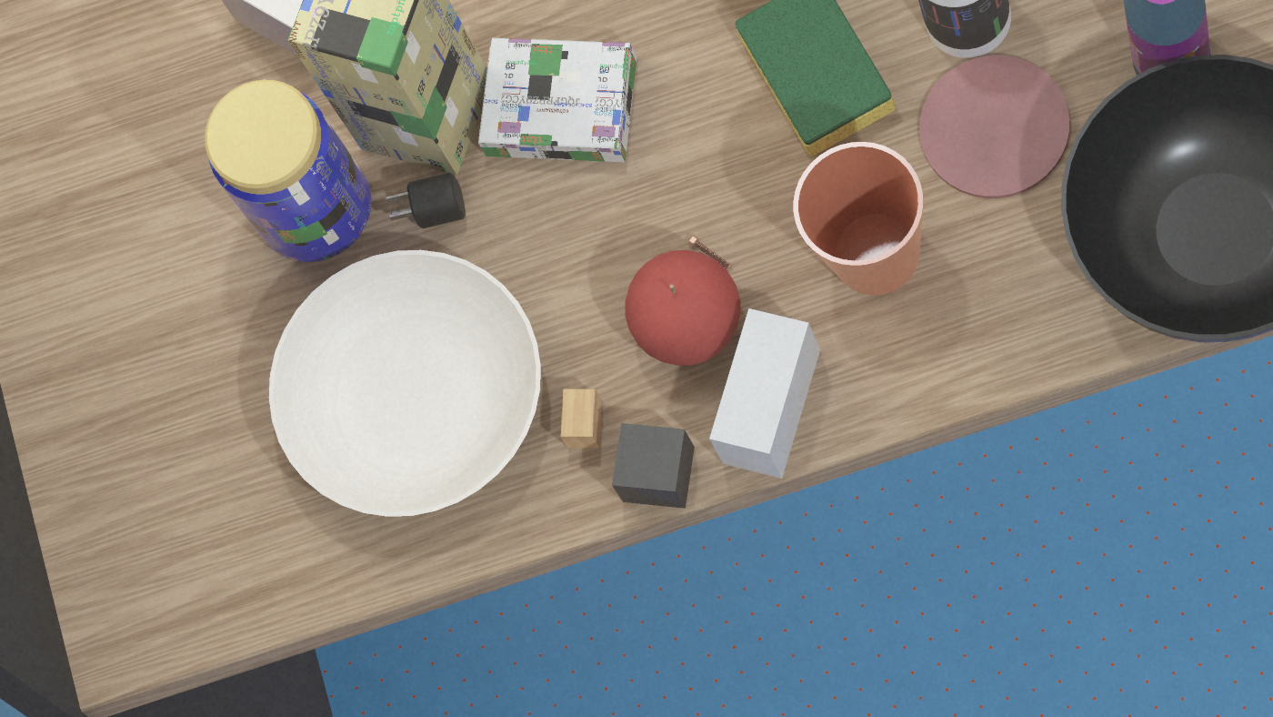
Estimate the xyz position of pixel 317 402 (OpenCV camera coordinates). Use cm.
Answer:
(-20.1, 2.8, 262.1)

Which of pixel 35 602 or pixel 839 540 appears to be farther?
pixel 839 540

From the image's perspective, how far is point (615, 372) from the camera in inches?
102.60

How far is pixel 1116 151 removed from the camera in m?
2.563

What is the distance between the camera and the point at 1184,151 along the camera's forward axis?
257.6 cm

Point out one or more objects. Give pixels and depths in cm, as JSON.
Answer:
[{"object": "box", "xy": [557, 99], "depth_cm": 263.8}, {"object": "bowl", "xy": [405, 383], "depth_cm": 262.3}]

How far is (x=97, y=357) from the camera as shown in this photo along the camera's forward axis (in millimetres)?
2668

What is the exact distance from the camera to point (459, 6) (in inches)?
106.23

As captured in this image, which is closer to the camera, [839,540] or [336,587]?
[336,587]

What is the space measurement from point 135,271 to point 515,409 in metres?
0.278

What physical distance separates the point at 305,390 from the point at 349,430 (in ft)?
0.124

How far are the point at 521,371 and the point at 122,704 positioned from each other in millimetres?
328

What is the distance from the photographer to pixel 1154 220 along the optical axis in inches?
101.23

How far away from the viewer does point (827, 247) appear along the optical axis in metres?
2.581

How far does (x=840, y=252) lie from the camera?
2600mm

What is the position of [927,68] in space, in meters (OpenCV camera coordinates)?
(0.185, -0.184, 2.631)

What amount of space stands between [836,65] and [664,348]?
217mm

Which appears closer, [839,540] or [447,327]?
[447,327]
